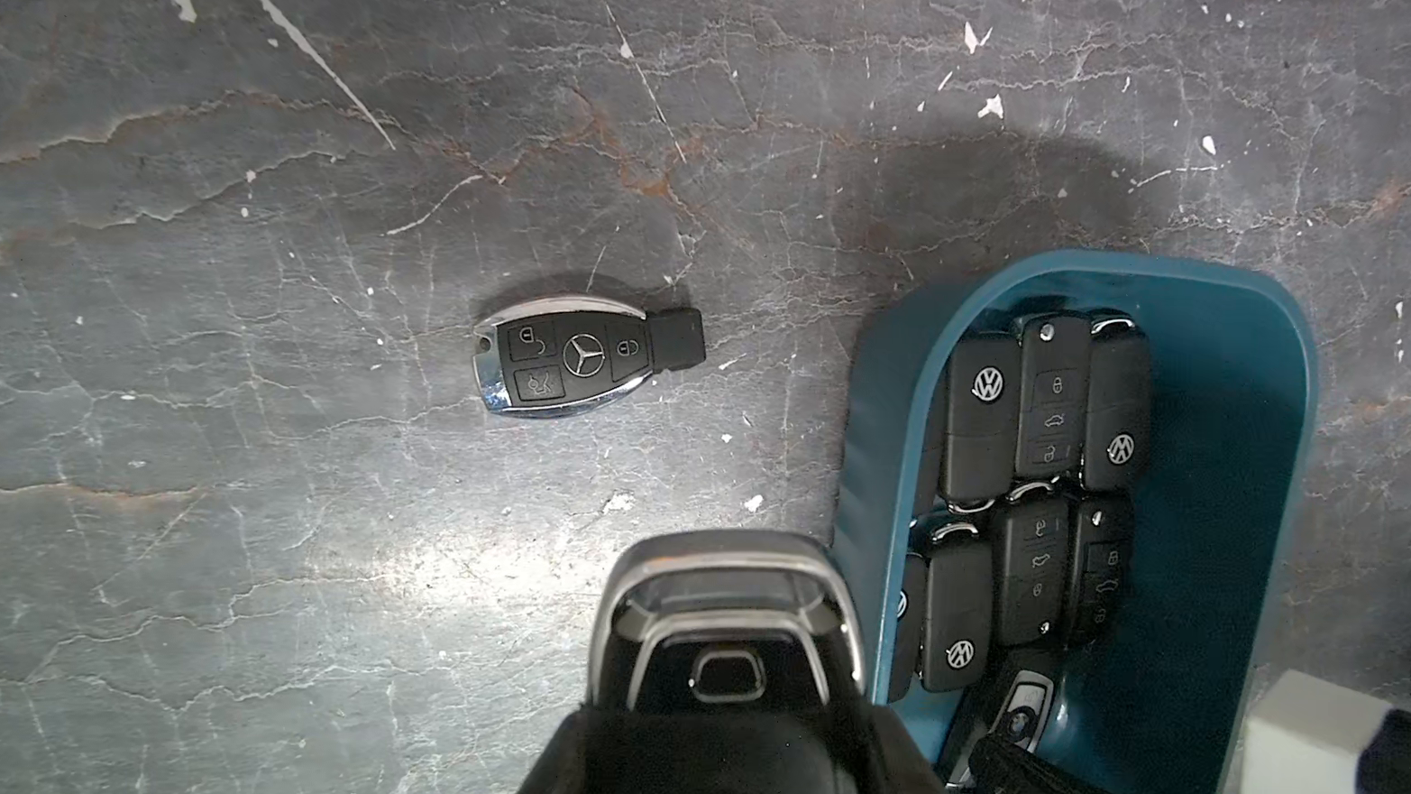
**What's the physical length of the black flip key fob at 986,355? Use inches. Number only.**
2.5

**Can you tell how far the black car key at 1119,385 is from the camera? Use inches. Number only.**
9.8

